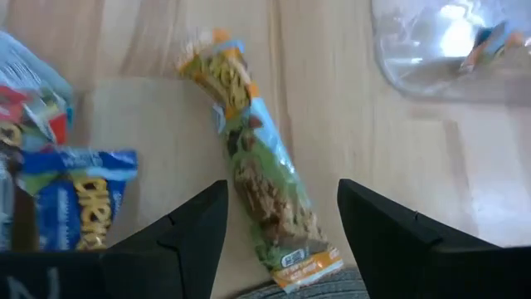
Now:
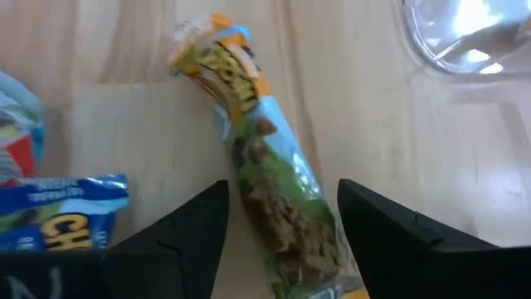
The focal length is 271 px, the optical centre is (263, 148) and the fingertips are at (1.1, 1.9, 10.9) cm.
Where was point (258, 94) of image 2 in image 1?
[250, 97]
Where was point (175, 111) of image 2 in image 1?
[179, 105]
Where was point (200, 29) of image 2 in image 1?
[204, 43]
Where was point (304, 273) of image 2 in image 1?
[280, 236]
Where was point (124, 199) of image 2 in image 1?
[134, 171]
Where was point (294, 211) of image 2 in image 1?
[275, 189]
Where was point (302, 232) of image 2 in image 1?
[281, 205]
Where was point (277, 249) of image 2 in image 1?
[261, 217]
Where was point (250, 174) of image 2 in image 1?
[241, 159]
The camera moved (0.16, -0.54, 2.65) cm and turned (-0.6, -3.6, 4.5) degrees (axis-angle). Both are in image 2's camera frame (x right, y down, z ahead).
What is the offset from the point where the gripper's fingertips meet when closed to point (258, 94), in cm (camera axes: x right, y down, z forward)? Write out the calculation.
In image 1: (250, 97)
Lens distortion: small
Corrected for the turn = (250, 97) rotated by (0.6, 3.6, -4.5) degrees = (263, 95)
Shift in x = 263 - 258 = 5 px, too small to triangulate
Depth ~ 9.5 cm
Right of the camera = (x - centre x) * depth / focal length = (258 - 263) * 9.5 / 271 = -0.2 cm
Down from the camera = (y - centre y) * depth / focal length = (94 - 148) * 9.5 / 271 = -1.9 cm
Offset = (right, down, depth) - fingertips = (-0.2, -1.9, 9.5) - (1.1, 1.9, 10.9) = (-1.3, -3.8, -1.4) cm
Between the fingers? no
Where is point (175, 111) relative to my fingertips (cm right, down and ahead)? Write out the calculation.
In image 1: (179, 105)
Lens distortion: small
Corrected for the turn = (179, 105) rotated by (0.6, 3.6, -4.5) degrees = (194, 109)
Shift in x = 194 - 175 = 19 px
Pixels from centre = 194 - 263 = -69 px
Depth = (focal length * move right - pixels from centre * move ahead) / shift = (271 * 0.16 - (-69) * 2.65) / 19 = (43.36 - (-182.85)) / 19 = 226.21 / 19 = 11.9 cm
Right of the camera = (x - centre x) * depth / focal length = (175 - 263) * 11.9 / 271 = -3.9 cm
Down from the camera = (y - centre y) * depth / focal length = (111 - 148) * 11.9 / 271 = -1.6 cm
Offset = (right, down, depth) - fingertips = (-3.9, -1.6, 11.9) - (1.1, 1.9, 10.9) = (-5.0, -3.5, 1.0) cm
Between the fingers? no
